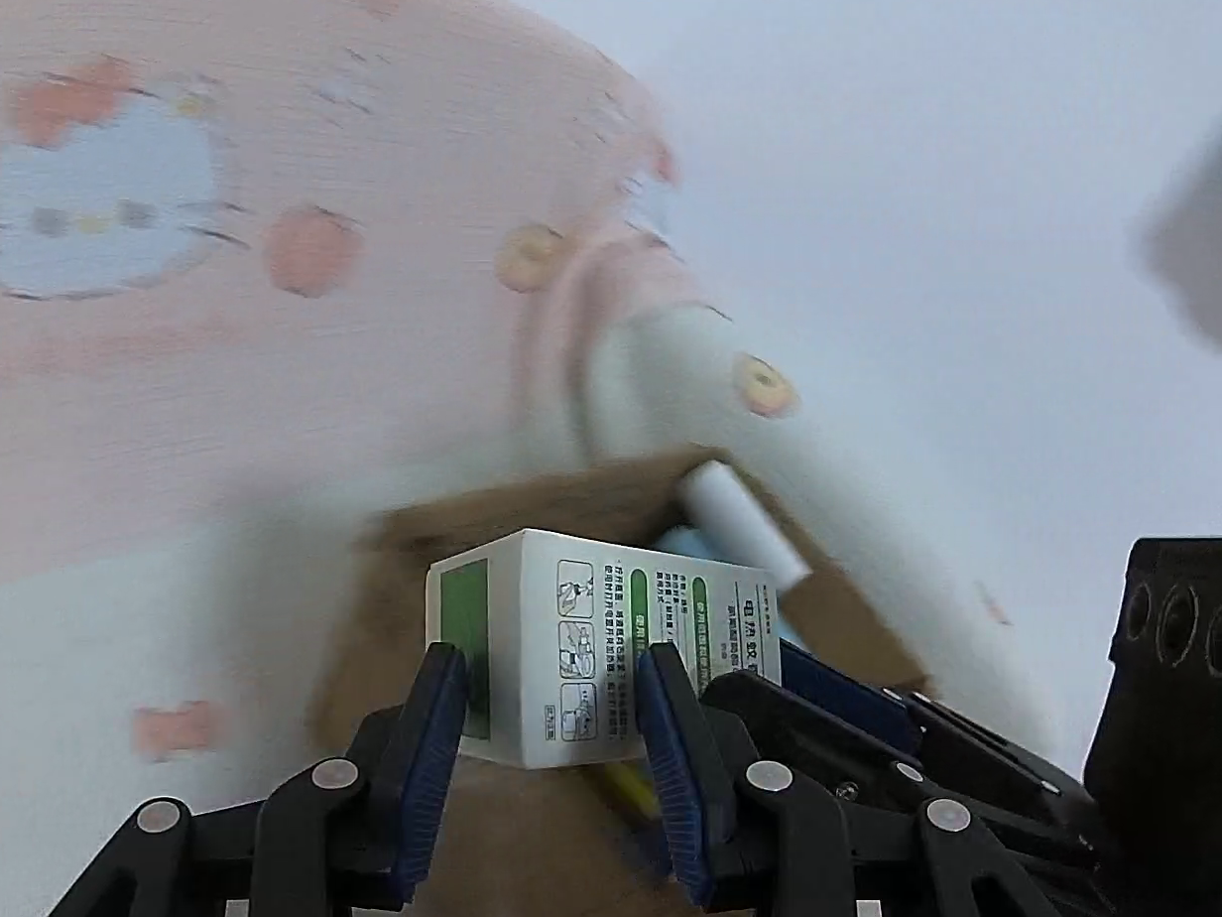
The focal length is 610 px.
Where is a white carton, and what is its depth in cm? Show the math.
Position in the image: (549, 615)
Opposite edges: (596, 542), (611, 760)
Span in the image = √((611 - 596)² + (760 - 542)²) = 219 px
True span ≈ 4.6 cm
Depth = focal length · true span / span in the image = 610 · 4.6 / 219 = 12.8 cm
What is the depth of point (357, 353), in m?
0.452
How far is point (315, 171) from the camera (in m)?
0.352
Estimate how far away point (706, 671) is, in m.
0.141
